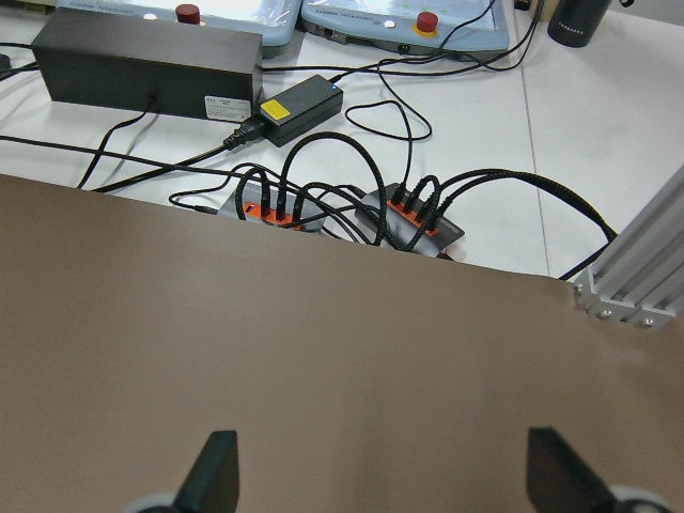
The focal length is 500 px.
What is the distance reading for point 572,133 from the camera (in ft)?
2.087

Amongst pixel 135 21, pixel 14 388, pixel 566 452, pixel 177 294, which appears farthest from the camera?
pixel 135 21

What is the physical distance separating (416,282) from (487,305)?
0.057 metres

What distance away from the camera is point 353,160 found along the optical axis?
21.76 inches

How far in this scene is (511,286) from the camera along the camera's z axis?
0.393 meters

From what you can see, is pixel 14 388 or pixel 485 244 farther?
pixel 485 244

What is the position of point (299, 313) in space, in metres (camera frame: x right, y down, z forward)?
(-0.030, 0.039, 0.352)

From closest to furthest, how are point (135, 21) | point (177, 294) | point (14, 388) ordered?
point (14, 388), point (177, 294), point (135, 21)

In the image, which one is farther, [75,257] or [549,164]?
[549,164]

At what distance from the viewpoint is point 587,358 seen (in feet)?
1.191

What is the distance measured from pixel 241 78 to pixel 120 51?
0.121 m

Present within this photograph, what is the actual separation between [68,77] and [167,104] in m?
0.098

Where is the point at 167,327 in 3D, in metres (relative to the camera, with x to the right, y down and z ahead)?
(-0.117, 0.046, 0.331)

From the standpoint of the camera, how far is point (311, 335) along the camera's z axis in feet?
1.127

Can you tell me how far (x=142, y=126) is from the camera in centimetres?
53.3

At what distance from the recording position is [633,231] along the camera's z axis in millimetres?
334

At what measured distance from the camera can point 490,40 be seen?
2.222 feet

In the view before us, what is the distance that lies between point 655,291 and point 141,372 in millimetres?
353

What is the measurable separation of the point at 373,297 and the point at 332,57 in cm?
41.6

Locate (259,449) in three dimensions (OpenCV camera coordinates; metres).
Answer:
(-0.049, 0.111, 0.291)

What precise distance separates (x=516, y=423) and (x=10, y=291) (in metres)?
0.346

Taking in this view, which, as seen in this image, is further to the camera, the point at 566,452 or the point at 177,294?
the point at 177,294

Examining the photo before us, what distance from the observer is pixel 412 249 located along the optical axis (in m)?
0.428
